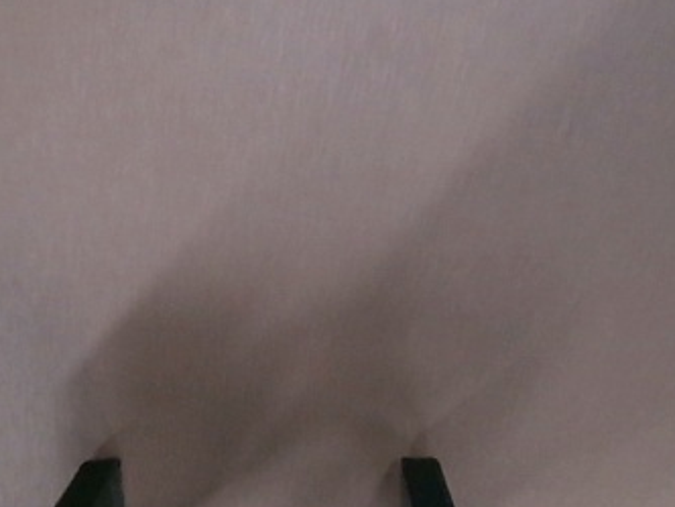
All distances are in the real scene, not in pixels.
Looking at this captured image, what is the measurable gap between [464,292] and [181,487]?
0.068 m

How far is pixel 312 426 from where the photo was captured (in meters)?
0.158

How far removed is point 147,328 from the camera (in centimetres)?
15.4

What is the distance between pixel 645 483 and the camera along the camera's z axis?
0.163 m

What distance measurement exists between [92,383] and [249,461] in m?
0.035

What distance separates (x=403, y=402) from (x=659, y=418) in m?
0.052

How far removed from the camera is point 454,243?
155 mm

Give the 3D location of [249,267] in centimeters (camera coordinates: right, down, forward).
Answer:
(-1.7, 0.3, 15.3)

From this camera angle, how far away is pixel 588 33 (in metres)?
0.150

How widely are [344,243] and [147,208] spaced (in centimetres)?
3.9

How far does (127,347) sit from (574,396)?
8.9 cm

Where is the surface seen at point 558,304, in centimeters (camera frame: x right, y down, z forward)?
(4.3, 1.0, 15.7)

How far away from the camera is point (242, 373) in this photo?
0.156 metres

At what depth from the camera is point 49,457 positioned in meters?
0.156

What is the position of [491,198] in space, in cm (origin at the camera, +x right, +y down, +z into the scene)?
(3.0, -1.1, 15.4)

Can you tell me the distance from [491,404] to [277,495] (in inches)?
1.82

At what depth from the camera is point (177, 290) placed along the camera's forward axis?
0.153 metres

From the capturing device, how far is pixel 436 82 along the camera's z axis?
0.493ft
